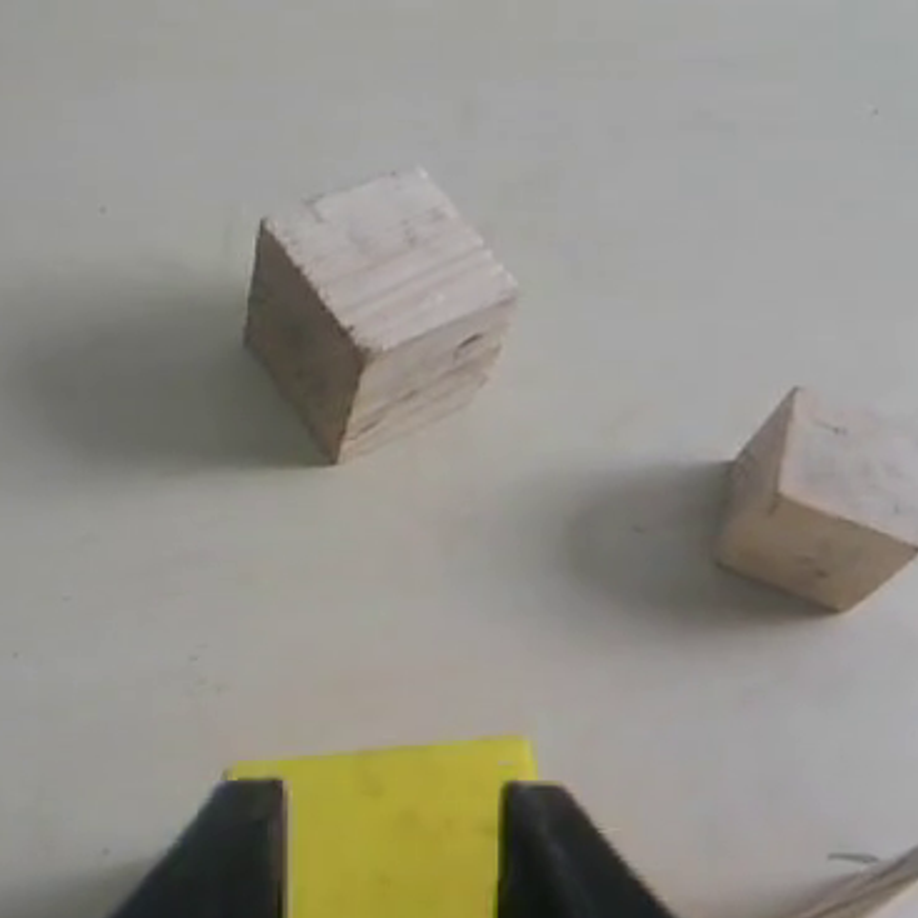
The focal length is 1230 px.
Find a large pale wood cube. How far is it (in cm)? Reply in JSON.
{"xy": [378, 301], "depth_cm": 30.2}
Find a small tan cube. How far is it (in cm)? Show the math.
Location: (829, 481)
Edges: (796, 594), (859, 412)
Size in the image = sqrt((859 - 796)**2 + (594 - 412)**2) = 193 px
Physical size ~ 5.1 cm
Distance from the camera = focal length * physical size / size in the image = 1230 * 5.1 / 193 = 32.5 cm
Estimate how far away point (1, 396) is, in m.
0.325
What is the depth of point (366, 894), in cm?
22.0
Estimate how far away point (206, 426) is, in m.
0.332
